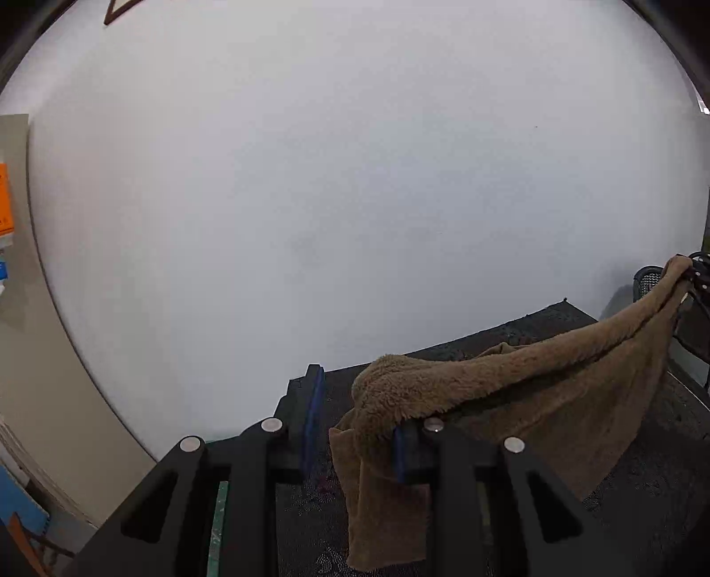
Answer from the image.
Where along the depth axis is the spot at pixel 310,427, counting from the camera?
80 mm

Is the camera closer to the spot at pixel 197,324 than to the spot at pixel 454,452?
no

Compute the depth of the spot at pixel 228,278 in camera coordinates.
479 mm

Compute the depth of the spot at pixel 341,404 in camera coordinates.
498 mm

How far back from the lens is the spot at pixel 504,250?
501 mm

In this picture, how far from the camera is the spot at pixel 293,284?
497 mm

Distance, the spot at pixel 454,452 to the spot at pixel 341,404?
462 mm

